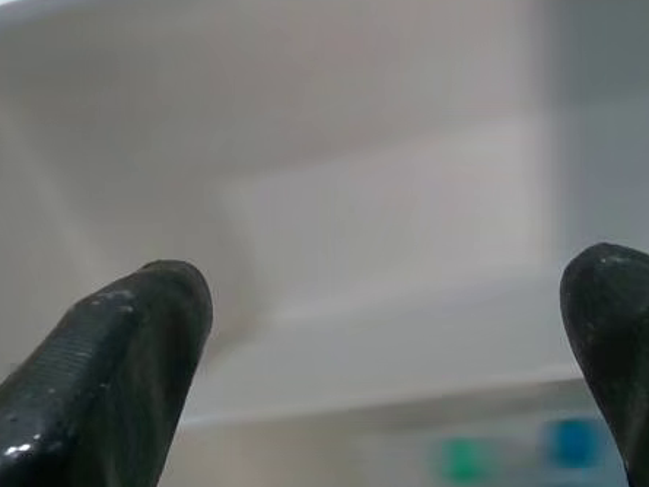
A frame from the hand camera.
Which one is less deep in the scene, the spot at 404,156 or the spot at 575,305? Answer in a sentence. It looks like the spot at 575,305 is nearer.
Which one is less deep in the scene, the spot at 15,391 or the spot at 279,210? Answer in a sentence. It looks like the spot at 15,391 is nearer.
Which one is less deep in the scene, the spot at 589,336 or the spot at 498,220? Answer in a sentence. It looks like the spot at 589,336 is nearer.
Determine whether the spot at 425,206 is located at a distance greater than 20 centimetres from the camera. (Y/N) Y
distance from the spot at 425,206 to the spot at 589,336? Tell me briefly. Best guess: 22 centimetres.
